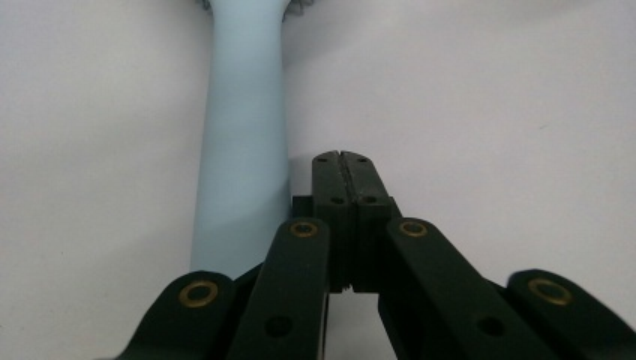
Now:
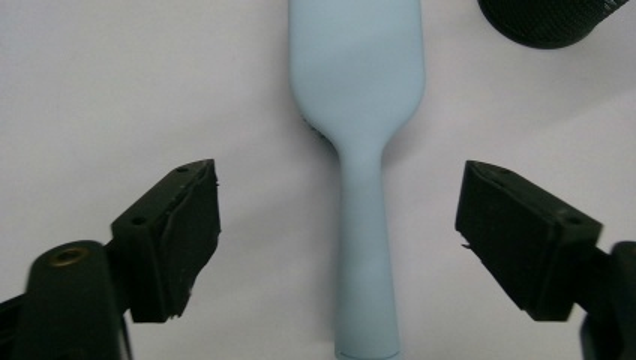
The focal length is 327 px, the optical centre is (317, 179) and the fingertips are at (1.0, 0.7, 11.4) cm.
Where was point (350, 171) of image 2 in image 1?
[223, 29]
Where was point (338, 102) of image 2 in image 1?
out of view
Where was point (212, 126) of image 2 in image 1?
out of view
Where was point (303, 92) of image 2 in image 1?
out of view
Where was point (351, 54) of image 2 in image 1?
out of view
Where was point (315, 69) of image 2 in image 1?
out of view
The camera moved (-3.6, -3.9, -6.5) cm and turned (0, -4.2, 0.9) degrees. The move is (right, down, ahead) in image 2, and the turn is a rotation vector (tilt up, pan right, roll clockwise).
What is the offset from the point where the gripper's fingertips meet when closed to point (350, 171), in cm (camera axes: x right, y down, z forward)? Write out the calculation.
Match in image 1: (223, 29)
Lens distortion: small
Corrected for the turn = (223, 29) rotated by (0, 4.2, -0.9) degrees = (246, 33)
Parallax in y = 33 - 171 = -138 px
Pixels from centre = 33 - 179 = -146 px
Depth = (focal length · move down - pixels from centre · move ahead) / parallax = (327 · (-3.9) - (-146) · (-6.5)) / (-138) = (-1275.3 - 949) / (-138) = -2224.3 / (-138) = 16.1 cm
Right of the camera = (x - centre x) · depth / focal length = (350 - 317) · 16.1 / 327 = 1.6 cm
Down from the camera = (y - centre y) · depth / focal length = (171 - 179) · 16.1 / 327 = -0.4 cm
From the fingertips = (right, down, depth) - fingertips = (1.6, -0.4, 16.1) - (1.0, 0.7, 11.4) = (0.6, -1.1, 4.7) cm
Between the fingers? no
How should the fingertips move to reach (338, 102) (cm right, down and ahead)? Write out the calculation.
Match in image 1: out of view, so can't triangulate
Estimated depth ≈ 16.4 cm
Right of the camera = (x - centre x) · depth / focal length = (338 - 317) · 16.4 / 327 = 1.1 cm
Down from the camera = (y - centre y) · depth / focal length = (102 - 179) · 16.4 / 327 = -3.9 cm
From the fingertips = (right, down, depth) - fingertips = (1.1, -3.9, 16.4) - (1.0, 0.7, 11.4) = (0.1, -4.6, 5.0) cm
Between the fingers? no
